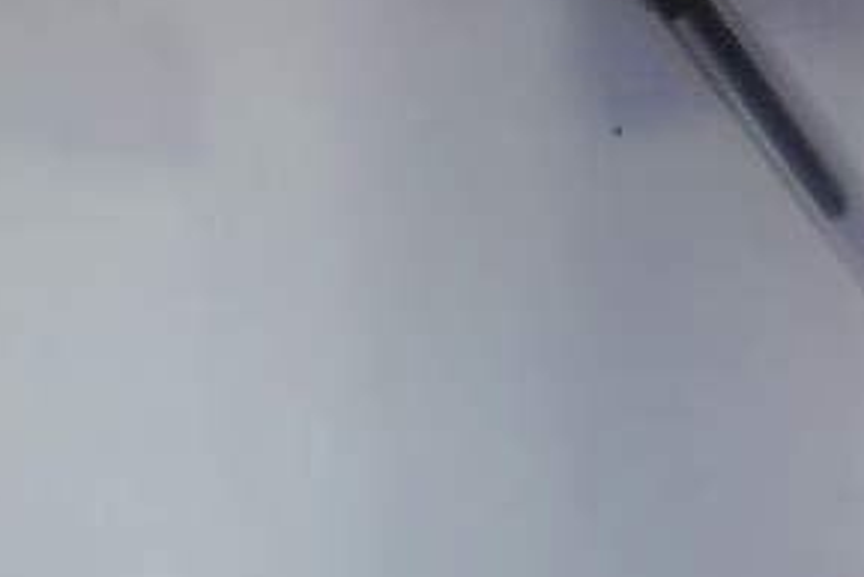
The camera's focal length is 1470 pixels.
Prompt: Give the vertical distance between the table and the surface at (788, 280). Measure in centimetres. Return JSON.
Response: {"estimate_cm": 0}

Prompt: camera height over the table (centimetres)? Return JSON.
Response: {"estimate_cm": 25}

